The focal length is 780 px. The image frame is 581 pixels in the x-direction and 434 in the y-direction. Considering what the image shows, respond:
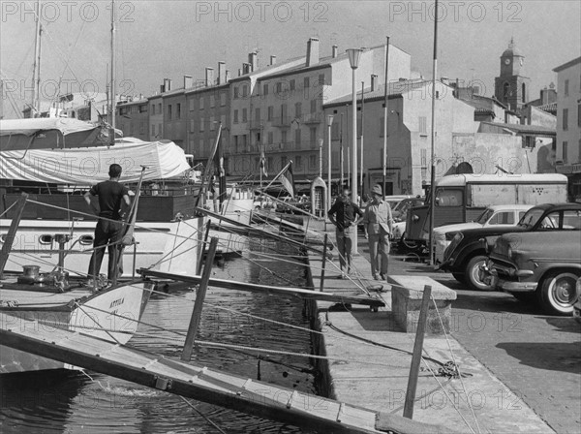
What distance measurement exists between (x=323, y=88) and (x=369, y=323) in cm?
6594

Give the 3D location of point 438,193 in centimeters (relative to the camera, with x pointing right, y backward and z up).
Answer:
(455, -2412, 73)

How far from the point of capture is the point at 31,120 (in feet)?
58.1

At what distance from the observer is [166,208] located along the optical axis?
54.1ft

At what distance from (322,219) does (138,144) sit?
21.8 m

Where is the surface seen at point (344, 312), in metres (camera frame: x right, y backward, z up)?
(0.81, -11.88, -1.45)

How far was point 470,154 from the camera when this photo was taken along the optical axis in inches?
2589

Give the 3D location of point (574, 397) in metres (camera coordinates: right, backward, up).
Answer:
(2.67, -7.36, -1.70)

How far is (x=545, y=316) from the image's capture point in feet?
40.4

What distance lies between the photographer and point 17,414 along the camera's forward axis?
8.18 m

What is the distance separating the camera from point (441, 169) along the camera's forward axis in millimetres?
66625

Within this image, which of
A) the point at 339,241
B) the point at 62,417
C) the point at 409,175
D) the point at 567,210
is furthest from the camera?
the point at 409,175

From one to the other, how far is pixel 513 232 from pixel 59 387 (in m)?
7.94

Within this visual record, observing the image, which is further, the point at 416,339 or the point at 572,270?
the point at 572,270

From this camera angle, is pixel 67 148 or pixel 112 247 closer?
pixel 112 247

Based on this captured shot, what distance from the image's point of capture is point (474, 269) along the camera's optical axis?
50.7 feet

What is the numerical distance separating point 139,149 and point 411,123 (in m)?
52.5

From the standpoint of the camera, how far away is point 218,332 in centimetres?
1254

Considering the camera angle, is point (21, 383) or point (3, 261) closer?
point (3, 261)

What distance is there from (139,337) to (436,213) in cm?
1410

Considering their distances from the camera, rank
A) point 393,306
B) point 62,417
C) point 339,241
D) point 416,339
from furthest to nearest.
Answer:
point 339,241, point 393,306, point 62,417, point 416,339

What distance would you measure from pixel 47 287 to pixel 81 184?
7.25 meters

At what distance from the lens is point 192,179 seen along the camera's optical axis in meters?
26.8
